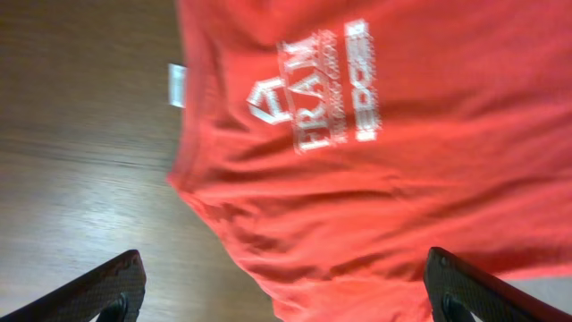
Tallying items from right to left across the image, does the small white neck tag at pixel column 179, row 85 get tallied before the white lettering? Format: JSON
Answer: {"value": "no"}
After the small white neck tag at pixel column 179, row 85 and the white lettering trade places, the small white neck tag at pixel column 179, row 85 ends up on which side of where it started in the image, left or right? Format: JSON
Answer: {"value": "right"}
